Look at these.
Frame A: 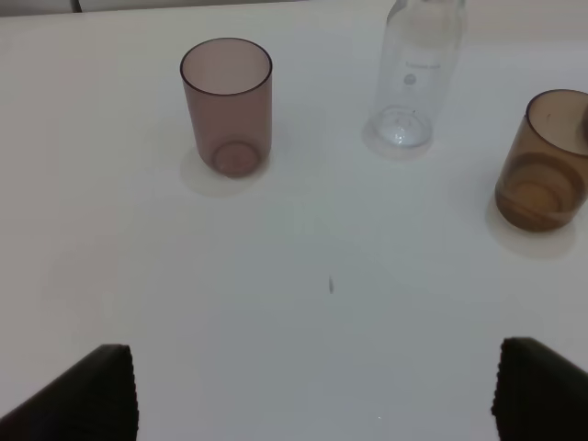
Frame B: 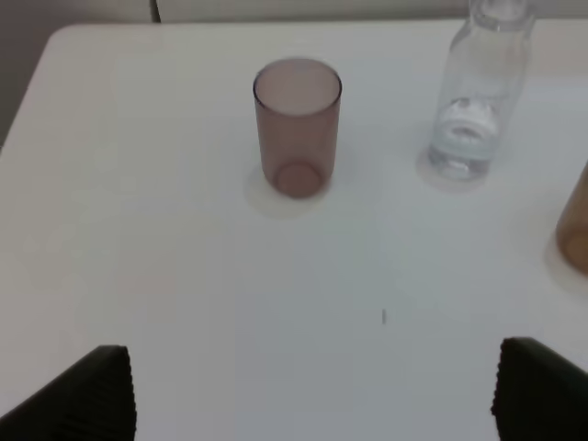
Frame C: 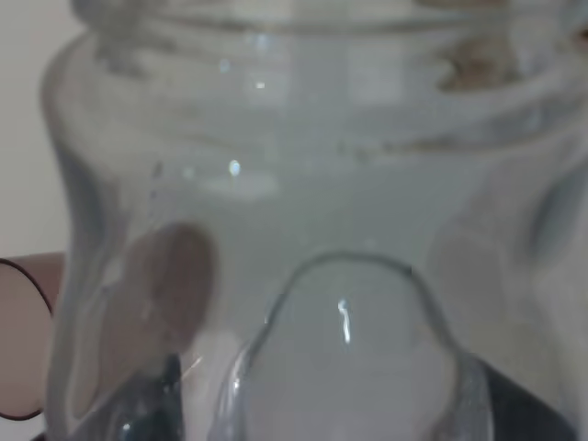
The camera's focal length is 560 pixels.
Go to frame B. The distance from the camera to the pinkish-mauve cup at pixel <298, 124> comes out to 0.408 m.
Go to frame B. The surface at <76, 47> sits 0.632 m from the camera.
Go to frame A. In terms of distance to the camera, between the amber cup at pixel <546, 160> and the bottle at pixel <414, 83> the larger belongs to the bottle.
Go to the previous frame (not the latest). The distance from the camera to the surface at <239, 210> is 0.468 m.
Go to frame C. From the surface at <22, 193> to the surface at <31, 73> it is 0.067 m.
